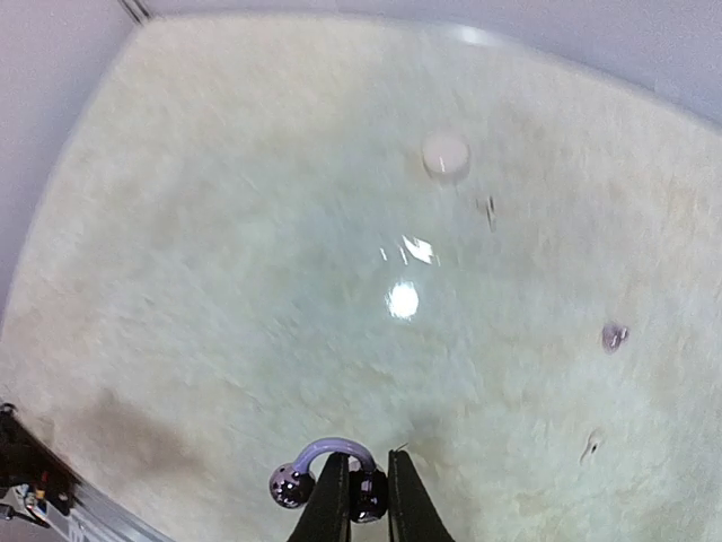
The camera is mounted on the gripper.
The distance from the camera to the earbuds at pixel 291,483 is 9 centimeters.
The distance from the camera to the spot at pixel 447,473 is 32 centimeters.
The distance from the camera to the spot at pixel 536,99 is 40 centimeters.
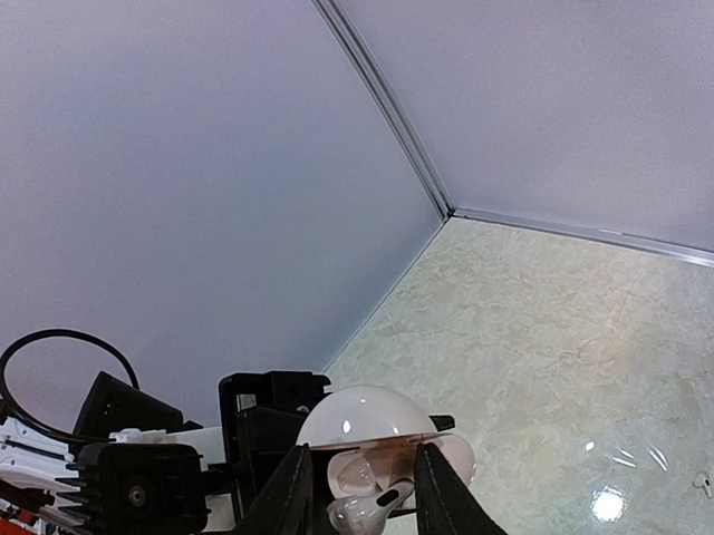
The distance from the camera to the case lid at pixel 368,417 is 10 centimeters.
The distance from the camera to the spot at pixel 248,100 is 56 centimeters.
The distance from the camera to the earbud at pixel 368,515 is 9 centimeters.
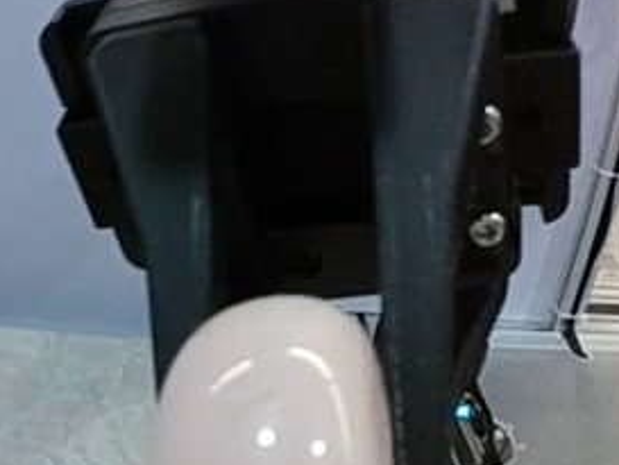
The distance from the camera to the spot at pixel 139,389 is 68 centimeters.
The distance from the camera to the spot at pixel 248,62 is 13 centimeters.
The distance from the camera to the spot at pixel 300,17 is 12 centimeters.
